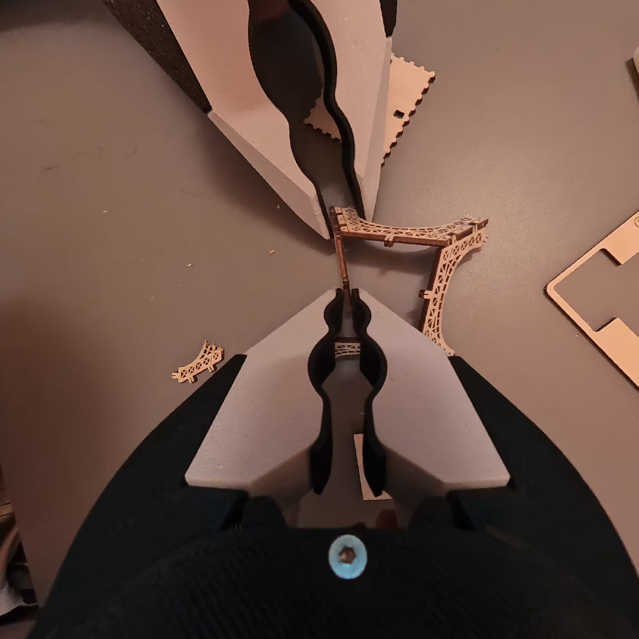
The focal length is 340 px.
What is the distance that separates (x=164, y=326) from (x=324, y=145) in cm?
13.1

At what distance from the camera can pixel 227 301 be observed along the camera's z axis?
0.187 metres

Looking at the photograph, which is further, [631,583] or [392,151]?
[392,151]

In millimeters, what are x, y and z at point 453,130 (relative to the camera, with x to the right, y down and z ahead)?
(63, -87, 152)

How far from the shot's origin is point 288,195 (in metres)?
0.139

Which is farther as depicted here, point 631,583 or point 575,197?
point 575,197

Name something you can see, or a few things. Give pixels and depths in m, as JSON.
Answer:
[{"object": "arched panels", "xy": [407, 231], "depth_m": 0.135}, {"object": "toothed wooden plate", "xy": [407, 94], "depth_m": 0.156}, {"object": "thin wooden panel", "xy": [342, 263], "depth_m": 0.149}]

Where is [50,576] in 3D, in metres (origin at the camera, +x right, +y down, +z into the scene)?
(-0.164, 0.158, 0.222)

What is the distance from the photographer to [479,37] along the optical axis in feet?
0.486

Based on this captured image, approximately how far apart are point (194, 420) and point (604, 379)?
6.26 inches

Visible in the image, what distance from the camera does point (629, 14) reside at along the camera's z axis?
13.0cm

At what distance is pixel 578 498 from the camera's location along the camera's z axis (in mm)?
57

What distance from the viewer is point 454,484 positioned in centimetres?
6.1

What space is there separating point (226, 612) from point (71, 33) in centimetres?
30.1

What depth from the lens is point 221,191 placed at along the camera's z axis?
188mm

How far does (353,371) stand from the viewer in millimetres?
166

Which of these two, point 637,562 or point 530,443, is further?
point 637,562

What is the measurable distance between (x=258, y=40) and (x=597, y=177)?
0.178 m
